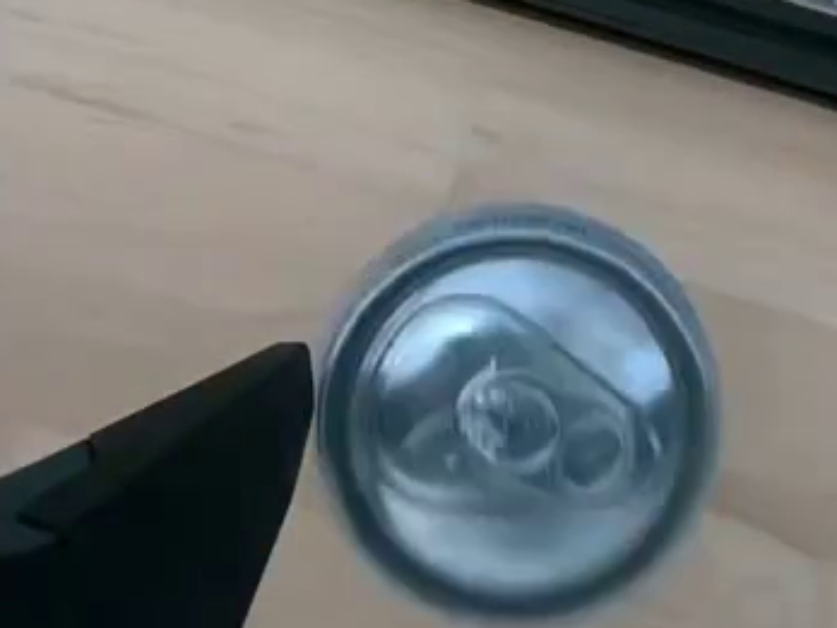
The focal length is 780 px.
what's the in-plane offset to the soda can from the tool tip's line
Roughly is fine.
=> left: 0.01 metres, down: 0.00 metres
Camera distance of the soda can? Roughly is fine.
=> ~0.11 metres
